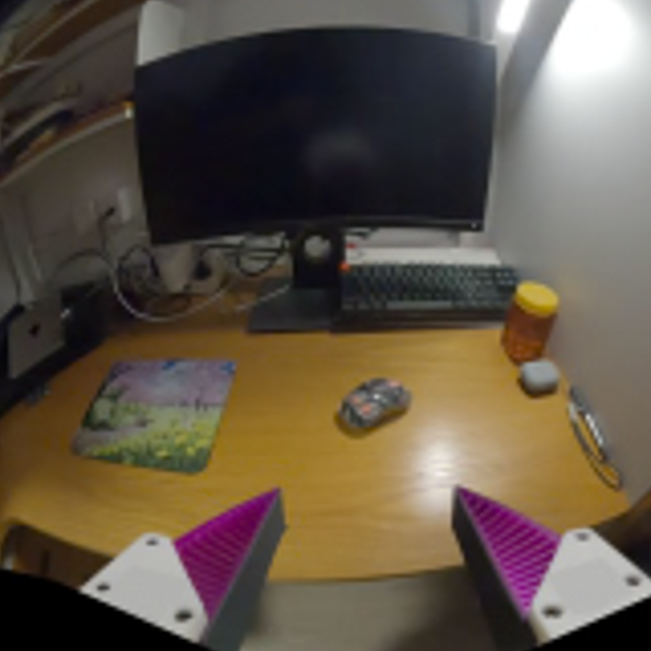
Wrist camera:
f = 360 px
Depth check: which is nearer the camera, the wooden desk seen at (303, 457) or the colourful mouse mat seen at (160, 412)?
wooden desk
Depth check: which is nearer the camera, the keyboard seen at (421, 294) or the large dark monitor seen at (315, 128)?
large dark monitor
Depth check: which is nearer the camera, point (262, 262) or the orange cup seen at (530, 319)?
orange cup seen at (530, 319)
